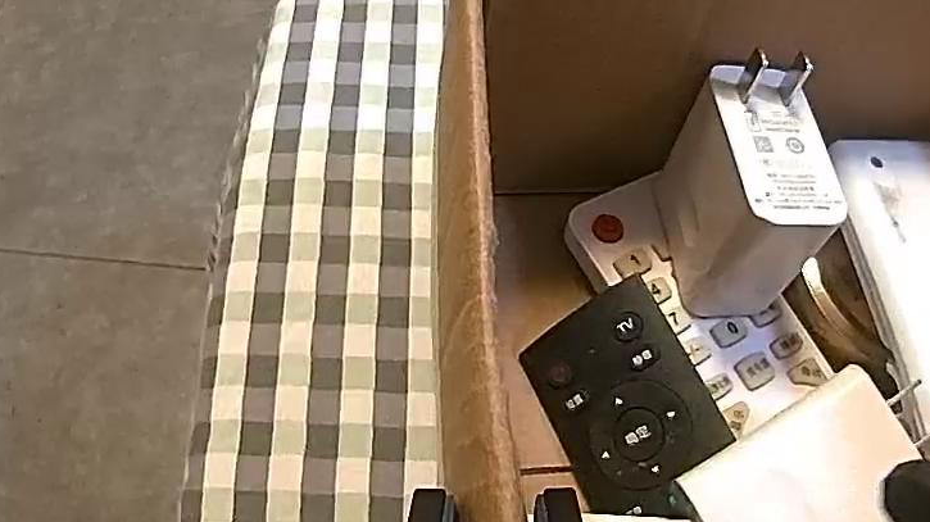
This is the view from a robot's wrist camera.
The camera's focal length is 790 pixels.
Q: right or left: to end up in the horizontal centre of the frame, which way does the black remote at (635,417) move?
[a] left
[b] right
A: a
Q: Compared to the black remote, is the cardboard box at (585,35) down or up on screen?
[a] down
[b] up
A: b
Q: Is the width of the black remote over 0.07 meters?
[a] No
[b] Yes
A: a
